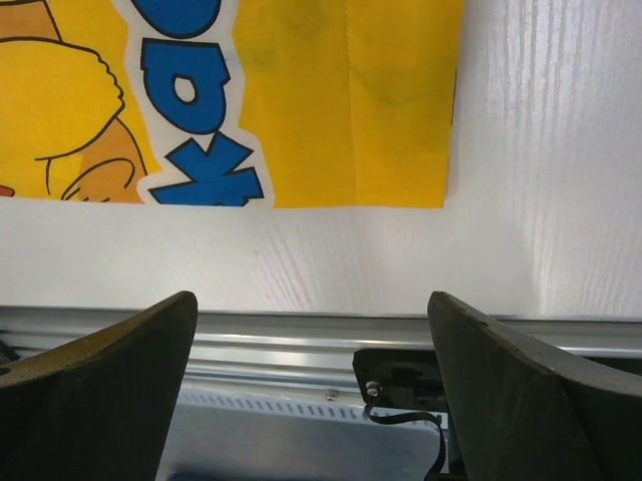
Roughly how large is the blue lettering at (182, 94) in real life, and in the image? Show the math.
Physical size ≈ 4.3 cm
Endpoints: (180, 128), (187, 43)
Apparent size = √((187 − 180)² + (128 − 43)²) = 85 px
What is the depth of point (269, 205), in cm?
22.5
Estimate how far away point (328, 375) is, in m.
0.335
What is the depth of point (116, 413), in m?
0.090
